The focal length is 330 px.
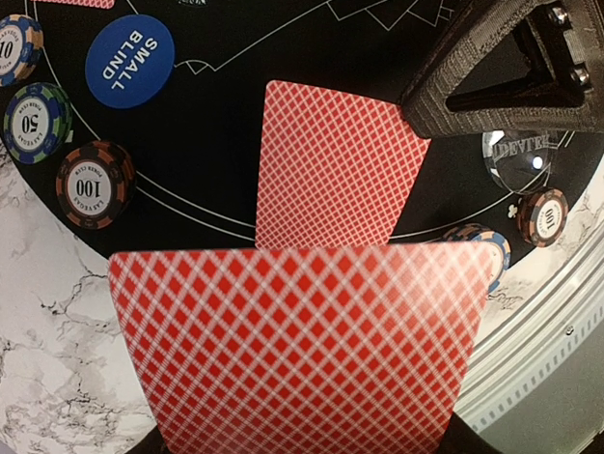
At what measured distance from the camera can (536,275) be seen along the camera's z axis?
7.97 inches

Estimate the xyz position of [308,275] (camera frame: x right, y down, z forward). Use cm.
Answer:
(0.1, 0.7, 4.6)

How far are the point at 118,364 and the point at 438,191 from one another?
23.0 centimetres

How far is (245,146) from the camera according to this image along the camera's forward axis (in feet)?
0.499

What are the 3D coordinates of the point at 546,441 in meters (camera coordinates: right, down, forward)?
(0.352, 0.307, 0.304)

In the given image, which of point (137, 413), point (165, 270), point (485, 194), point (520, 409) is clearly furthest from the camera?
point (520, 409)

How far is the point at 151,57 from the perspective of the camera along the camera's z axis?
130 millimetres

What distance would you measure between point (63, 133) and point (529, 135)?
10.19 inches

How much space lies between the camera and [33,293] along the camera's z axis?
16.1 cm

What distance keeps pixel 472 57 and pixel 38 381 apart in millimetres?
330

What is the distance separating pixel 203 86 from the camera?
0.141 metres

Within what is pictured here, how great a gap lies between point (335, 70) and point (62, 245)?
0.588 feet

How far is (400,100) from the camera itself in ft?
0.353

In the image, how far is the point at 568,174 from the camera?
0.584ft

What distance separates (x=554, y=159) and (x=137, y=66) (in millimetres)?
250

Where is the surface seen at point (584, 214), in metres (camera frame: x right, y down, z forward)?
(0.227, -0.011, 0.193)

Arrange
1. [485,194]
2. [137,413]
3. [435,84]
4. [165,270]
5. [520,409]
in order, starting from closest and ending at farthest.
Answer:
[165,270], [435,84], [485,194], [137,413], [520,409]

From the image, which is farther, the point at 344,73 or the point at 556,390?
the point at 556,390

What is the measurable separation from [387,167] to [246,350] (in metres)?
0.092

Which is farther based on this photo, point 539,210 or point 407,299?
point 539,210

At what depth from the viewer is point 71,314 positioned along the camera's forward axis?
168mm

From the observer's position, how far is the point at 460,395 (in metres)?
0.230
